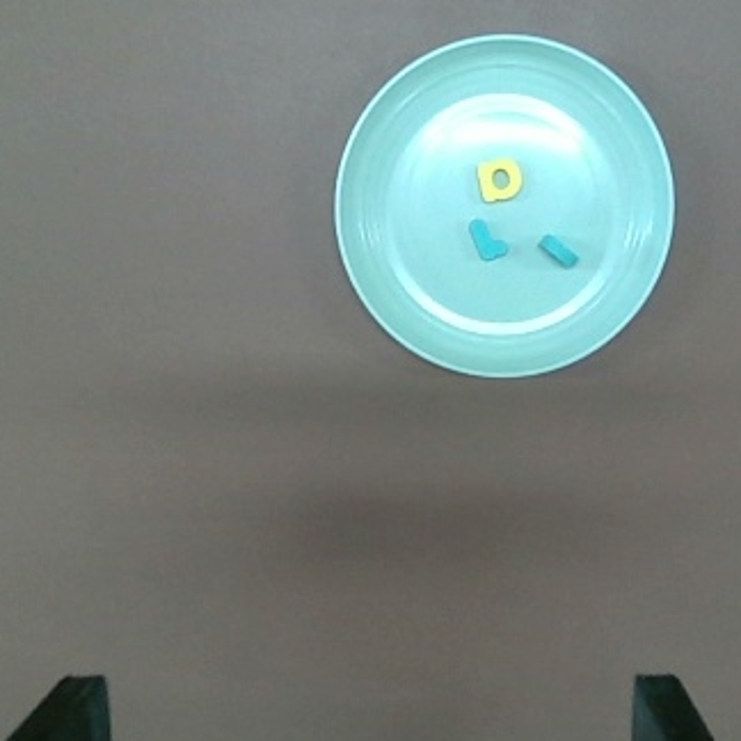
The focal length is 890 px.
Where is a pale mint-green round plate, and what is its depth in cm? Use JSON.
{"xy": [481, 309], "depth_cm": 54.7}
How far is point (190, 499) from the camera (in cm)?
58.3
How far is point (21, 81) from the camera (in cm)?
53.5
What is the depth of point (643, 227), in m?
0.53
